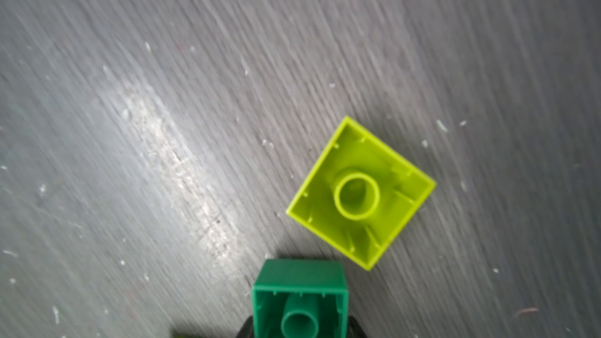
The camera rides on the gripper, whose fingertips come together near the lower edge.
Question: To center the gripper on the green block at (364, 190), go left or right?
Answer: Right.

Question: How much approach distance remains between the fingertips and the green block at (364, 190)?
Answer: 10 mm.

